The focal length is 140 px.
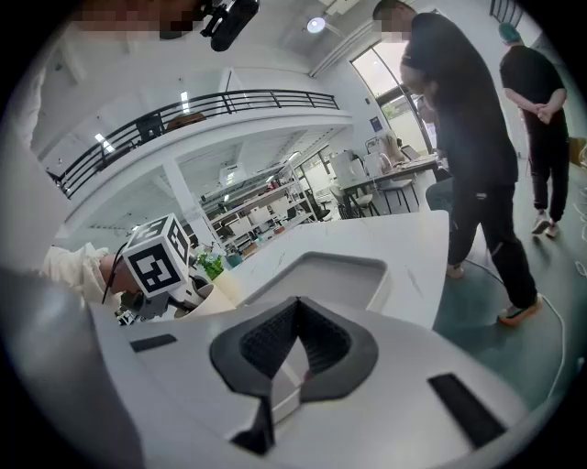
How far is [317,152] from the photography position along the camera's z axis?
569.1 centimetres

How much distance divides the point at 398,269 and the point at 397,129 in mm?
5141

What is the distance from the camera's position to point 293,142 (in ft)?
13.406

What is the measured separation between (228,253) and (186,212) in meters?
0.917

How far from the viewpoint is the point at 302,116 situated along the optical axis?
112.37 inches

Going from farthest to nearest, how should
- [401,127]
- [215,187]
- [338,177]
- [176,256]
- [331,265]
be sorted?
[338,177], [215,187], [401,127], [331,265], [176,256]

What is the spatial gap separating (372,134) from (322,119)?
1806 mm

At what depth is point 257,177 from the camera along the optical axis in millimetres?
2597

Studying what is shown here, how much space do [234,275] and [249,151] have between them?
4087 millimetres

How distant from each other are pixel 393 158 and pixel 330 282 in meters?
4.842

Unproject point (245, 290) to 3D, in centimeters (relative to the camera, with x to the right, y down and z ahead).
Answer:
(-15.2, 17.5, 37.4)

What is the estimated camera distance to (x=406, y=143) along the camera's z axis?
309.2 centimetres

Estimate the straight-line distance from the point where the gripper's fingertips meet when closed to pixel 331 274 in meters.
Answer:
0.171

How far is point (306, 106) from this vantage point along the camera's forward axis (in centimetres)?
326.0

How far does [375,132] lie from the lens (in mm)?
3534

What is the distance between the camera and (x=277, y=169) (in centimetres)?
278.3

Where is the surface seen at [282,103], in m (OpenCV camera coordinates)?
(-0.382, -3.386, 2.880)

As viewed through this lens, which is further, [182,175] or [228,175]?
[182,175]

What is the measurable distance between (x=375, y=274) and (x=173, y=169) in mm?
2730

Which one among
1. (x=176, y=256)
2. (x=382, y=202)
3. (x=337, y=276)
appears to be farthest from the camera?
(x=382, y=202)

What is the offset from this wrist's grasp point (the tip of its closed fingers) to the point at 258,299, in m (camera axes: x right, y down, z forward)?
(-0.082, 0.101, 0.182)

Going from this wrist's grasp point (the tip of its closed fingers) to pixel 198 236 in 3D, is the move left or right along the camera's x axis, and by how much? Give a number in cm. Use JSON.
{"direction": "left", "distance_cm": 152.2}

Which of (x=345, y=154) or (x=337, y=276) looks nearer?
(x=337, y=276)

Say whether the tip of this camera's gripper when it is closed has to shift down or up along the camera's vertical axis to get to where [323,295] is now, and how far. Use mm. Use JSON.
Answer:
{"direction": "down", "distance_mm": 55}

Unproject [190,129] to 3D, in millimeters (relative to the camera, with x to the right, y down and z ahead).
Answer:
(-1766, -1679, 1639)

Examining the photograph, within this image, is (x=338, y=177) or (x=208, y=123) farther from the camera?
(x=338, y=177)

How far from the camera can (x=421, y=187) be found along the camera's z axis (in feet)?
7.489
